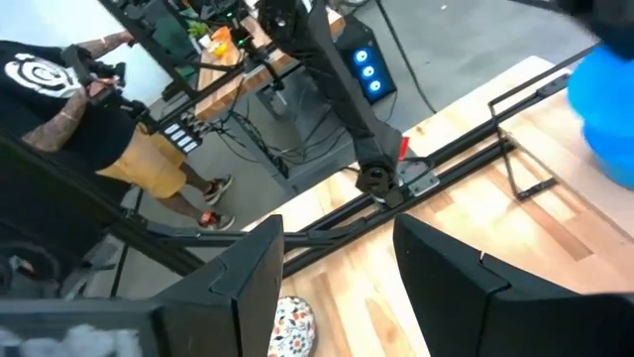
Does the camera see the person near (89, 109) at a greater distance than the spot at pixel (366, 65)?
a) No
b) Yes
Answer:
a
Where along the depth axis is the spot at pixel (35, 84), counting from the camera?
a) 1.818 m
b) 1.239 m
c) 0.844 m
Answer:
b
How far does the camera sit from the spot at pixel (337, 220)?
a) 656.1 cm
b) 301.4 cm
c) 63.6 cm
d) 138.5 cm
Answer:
c
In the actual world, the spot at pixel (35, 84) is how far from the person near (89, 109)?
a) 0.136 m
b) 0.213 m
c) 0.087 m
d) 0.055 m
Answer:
b
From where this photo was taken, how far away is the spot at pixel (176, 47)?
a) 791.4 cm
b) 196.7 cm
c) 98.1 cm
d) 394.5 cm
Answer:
b
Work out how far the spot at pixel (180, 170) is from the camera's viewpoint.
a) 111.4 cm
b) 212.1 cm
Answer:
b
